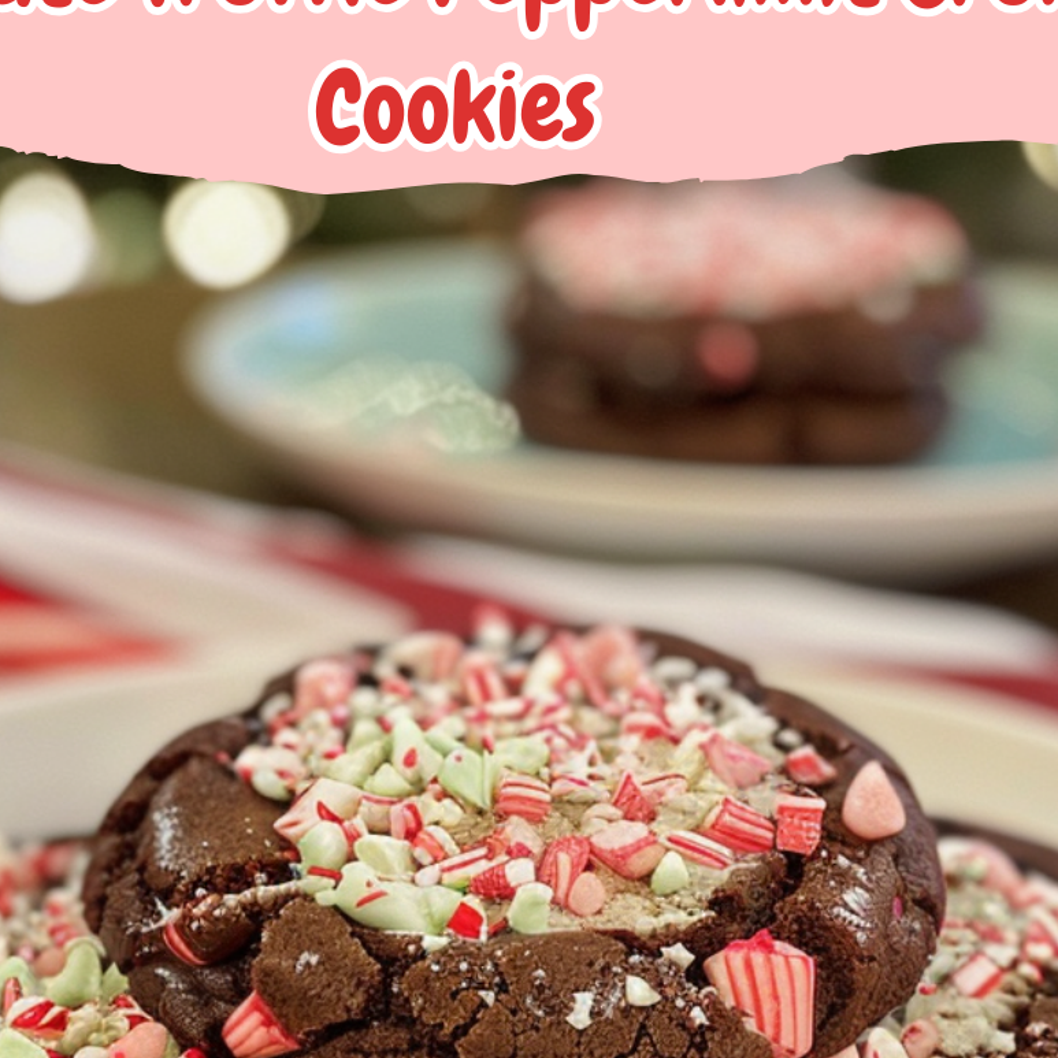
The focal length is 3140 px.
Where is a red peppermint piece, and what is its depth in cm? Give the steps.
Position in the image: (768, 990)
Opposite edges: (734, 940), (809, 1051)
Size in the image = sqrt((809 - 734)^2 + (1051 - 940)^2) = 134 px
Actual size ≈ 1.2 cm
Distance = focal length * actual size / size in the image = 3140 * 1.2 / 134 = 28.1 cm
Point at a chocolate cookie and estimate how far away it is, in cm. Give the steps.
Position in the image: (515, 878)
Opposite edges: (86, 884), (936, 878)
Size in the image = sqrt((936 - 86)^2 + (884 - 878)^2) = 850 px
Actual size ≈ 8.0 cm
Distance = focal length * actual size / size in the image = 3140 * 8.0 / 850 = 29.6 cm
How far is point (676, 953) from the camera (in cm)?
28.8
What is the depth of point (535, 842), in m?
0.298
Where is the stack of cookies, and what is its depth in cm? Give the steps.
Position in the image: (739, 322)
Opposite edges: (509, 322), (979, 318)
Size in the image = sqrt((979 - 509)^2 + (322 - 318)^2) = 470 px
Actual size ≈ 7.9 cm
Distance = focal length * actual size / size in the image = 3140 * 7.9 / 470 = 52.8 cm
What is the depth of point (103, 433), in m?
0.575
